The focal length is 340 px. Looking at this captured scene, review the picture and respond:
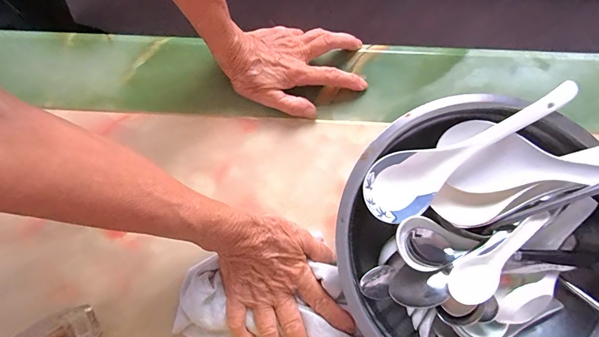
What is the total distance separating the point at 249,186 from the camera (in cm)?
37.0

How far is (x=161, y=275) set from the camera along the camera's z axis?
36.0 cm

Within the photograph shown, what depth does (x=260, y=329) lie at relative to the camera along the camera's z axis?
32.4 cm

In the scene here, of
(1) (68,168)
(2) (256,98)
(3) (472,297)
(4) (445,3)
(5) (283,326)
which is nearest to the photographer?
(1) (68,168)

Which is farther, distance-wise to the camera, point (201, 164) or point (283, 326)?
point (201, 164)

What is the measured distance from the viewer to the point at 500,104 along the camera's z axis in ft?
1.031

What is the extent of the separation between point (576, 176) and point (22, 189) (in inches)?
16.25

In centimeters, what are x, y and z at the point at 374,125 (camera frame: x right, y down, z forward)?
(8.4, -4.8, 38.2)

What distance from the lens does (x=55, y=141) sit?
21.9cm

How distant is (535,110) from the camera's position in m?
0.309

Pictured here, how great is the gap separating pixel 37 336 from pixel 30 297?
0.038 metres

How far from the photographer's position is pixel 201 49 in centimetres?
39.8

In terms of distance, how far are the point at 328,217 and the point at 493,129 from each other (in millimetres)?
181

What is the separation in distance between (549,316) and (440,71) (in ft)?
0.894

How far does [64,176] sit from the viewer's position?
0.711 feet

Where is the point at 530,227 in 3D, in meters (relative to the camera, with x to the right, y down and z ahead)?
(0.208, 0.054, 0.308)

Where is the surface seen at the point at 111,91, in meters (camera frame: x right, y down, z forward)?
(-0.214, -0.088, 0.390)

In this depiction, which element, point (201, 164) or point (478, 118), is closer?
point (478, 118)

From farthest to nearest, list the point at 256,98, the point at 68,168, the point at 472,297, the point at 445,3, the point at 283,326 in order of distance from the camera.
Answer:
the point at 445,3 → the point at 256,98 → the point at 283,326 → the point at 472,297 → the point at 68,168

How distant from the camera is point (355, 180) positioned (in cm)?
30.5

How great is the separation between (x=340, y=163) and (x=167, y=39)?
25.0 centimetres

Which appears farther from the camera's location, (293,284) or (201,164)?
(201,164)

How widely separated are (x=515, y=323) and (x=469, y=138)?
0.555 ft
